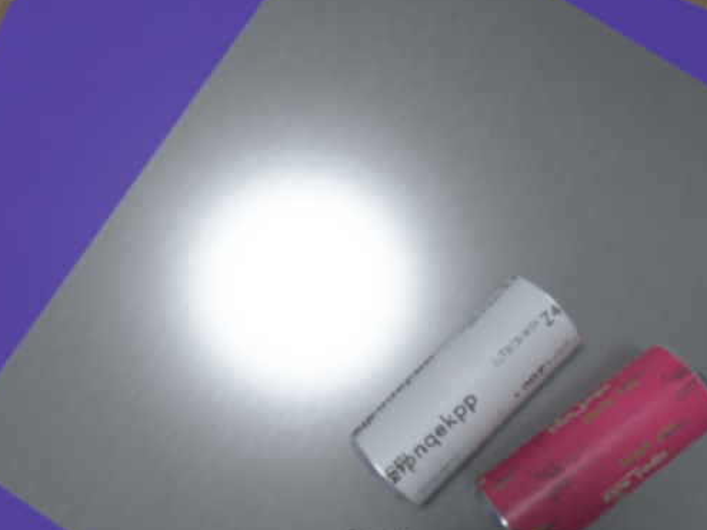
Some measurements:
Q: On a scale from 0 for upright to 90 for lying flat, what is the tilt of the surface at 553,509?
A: 85 degrees
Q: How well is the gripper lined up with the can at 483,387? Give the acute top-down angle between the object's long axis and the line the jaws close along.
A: 43 degrees
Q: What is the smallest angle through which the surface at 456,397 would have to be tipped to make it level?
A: 6 degrees
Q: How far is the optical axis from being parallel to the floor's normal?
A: 8 degrees
